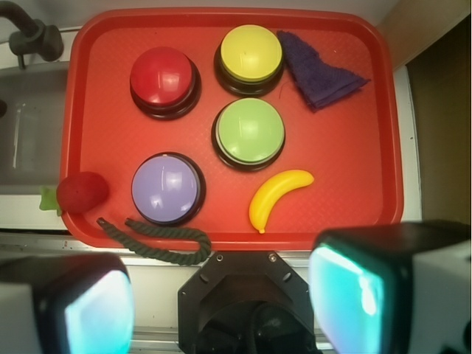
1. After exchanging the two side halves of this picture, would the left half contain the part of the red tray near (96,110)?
No
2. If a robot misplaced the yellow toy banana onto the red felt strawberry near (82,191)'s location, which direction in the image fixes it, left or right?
Right
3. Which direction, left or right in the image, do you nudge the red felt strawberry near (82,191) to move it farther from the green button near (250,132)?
Left
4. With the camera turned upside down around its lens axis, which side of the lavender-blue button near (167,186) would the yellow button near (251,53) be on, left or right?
Left
